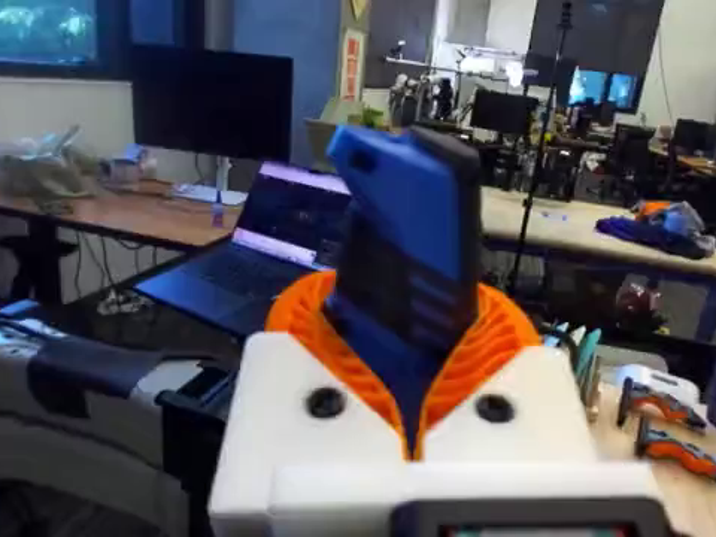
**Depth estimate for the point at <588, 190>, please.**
230.1 inches

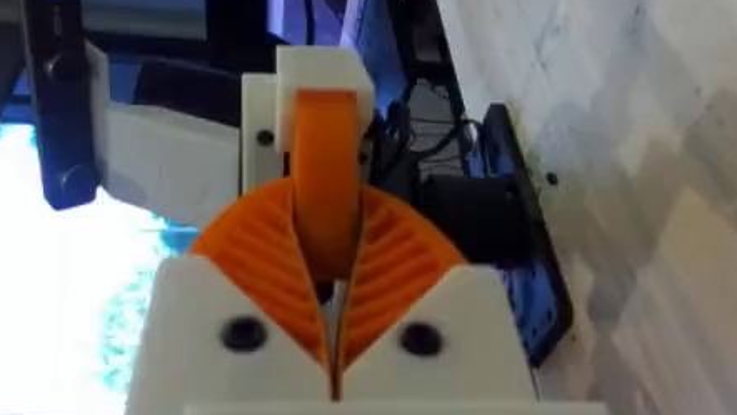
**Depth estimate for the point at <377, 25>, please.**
40.0 inches

